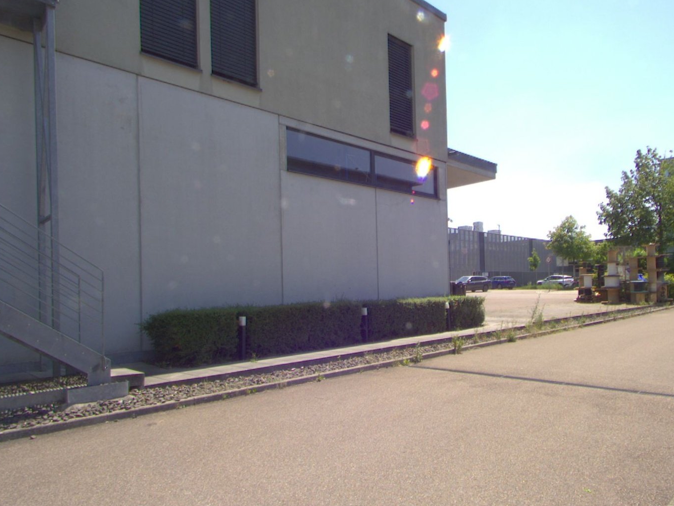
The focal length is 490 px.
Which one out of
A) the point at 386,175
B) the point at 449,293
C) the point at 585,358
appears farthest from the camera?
the point at 386,175

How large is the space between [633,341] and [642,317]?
762 cm

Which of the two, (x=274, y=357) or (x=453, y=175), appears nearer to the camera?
(x=274, y=357)

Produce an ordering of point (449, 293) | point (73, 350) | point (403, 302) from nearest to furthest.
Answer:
point (73, 350)
point (403, 302)
point (449, 293)

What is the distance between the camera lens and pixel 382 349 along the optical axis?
30.8 ft

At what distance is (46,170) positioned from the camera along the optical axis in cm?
777

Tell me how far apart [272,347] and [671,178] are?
36176mm

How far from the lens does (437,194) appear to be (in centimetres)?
1443

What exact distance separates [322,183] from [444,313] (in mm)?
4389

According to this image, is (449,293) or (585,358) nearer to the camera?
(585,358)

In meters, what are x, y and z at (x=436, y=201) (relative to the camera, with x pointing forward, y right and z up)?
(14.35, 2.99, 1.49)

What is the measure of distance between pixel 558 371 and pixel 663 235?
33357 millimetres

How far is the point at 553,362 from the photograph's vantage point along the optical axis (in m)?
8.28

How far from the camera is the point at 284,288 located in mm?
10731

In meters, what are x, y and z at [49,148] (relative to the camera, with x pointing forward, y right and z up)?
(7.65, -4.09, 1.43)

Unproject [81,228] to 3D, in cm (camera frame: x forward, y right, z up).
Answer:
(839, -405, 36)

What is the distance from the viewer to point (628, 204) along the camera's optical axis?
3323 cm

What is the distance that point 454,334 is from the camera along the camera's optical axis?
10.3 meters

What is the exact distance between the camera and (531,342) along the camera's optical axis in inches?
441

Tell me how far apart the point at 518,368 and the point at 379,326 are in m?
3.65

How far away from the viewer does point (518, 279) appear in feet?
197

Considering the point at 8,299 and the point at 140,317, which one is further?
the point at 140,317

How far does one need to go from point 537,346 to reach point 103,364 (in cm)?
848
